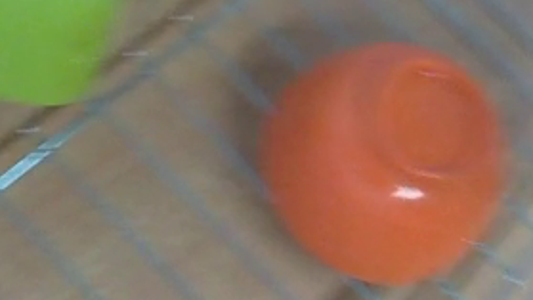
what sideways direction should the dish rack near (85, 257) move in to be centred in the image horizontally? right
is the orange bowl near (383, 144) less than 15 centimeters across yes
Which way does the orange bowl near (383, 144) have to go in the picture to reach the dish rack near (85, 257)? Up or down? down
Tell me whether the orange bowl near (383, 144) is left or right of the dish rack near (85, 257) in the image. right
